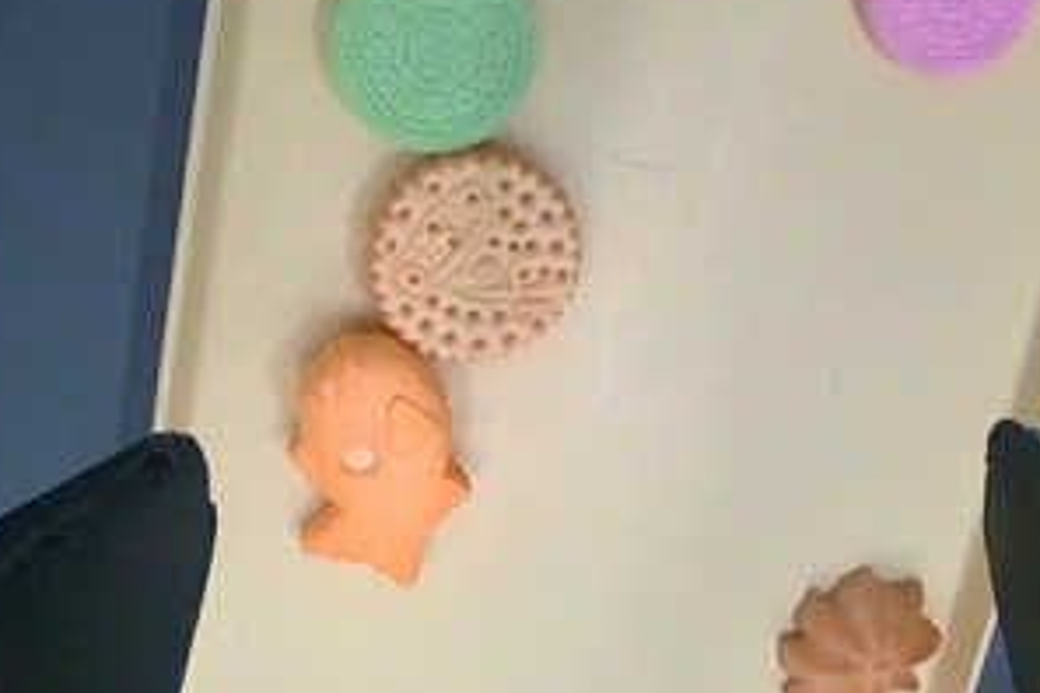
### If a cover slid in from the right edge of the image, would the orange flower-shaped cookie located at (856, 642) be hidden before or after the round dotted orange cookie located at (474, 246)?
Before.

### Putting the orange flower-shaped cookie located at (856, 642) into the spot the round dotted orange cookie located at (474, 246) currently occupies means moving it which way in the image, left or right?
Left.

